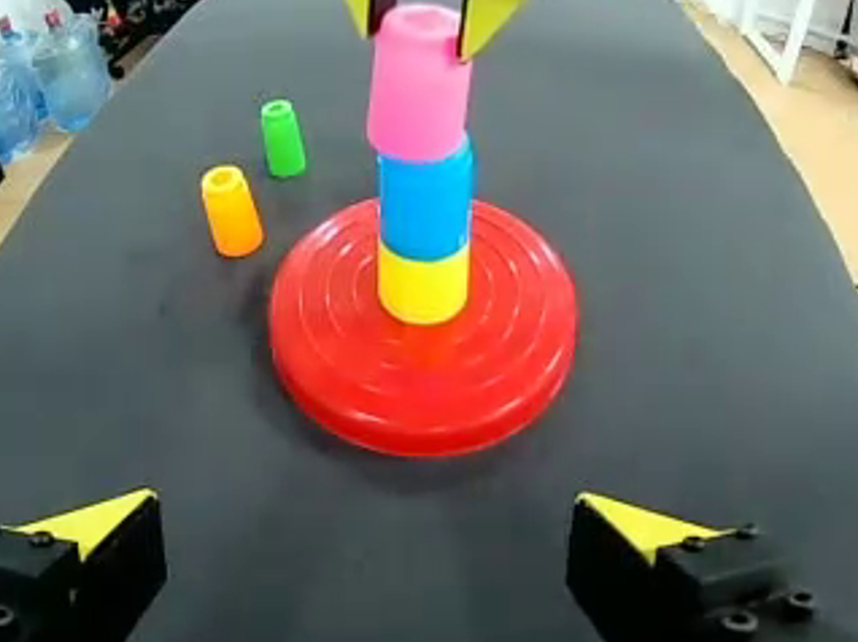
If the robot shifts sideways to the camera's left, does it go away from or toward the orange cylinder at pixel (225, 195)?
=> Toward.
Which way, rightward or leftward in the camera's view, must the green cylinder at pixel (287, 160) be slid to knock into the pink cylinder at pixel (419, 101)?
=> Rightward.
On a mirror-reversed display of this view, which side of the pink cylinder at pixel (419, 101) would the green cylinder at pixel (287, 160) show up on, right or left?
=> Right.
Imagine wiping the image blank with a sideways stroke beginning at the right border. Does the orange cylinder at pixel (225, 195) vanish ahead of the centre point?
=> No.
